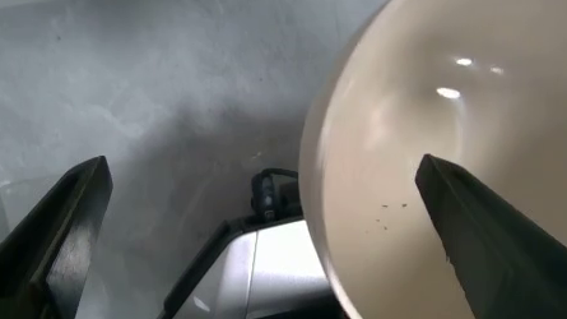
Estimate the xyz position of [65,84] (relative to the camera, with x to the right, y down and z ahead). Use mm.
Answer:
(-327, -113, 595)

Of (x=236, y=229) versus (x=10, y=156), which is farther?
(x=10, y=156)

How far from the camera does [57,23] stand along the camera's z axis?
0.583 meters

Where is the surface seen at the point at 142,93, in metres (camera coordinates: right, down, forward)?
(-0.217, -0.100, 0.619)

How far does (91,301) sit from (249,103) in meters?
0.419

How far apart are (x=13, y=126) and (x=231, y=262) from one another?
0.412 m

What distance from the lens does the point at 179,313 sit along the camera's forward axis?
1.495 ft

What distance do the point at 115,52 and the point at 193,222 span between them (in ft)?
0.944

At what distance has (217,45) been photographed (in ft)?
2.079

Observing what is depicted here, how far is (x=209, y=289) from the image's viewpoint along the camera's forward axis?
0.452m

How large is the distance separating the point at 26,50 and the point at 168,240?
35.9cm

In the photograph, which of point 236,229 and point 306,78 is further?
point 306,78

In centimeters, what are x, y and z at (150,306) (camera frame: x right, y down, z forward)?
(-22.7, 25.2, 67.2)

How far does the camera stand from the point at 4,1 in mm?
460

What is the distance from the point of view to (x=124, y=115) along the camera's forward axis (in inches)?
24.32

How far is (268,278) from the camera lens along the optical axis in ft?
1.514

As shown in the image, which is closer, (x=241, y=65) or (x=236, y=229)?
(x=236, y=229)

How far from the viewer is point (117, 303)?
0.659 meters

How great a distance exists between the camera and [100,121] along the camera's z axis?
0.612 m

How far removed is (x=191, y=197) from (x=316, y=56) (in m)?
0.295

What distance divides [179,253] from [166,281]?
0.177 feet
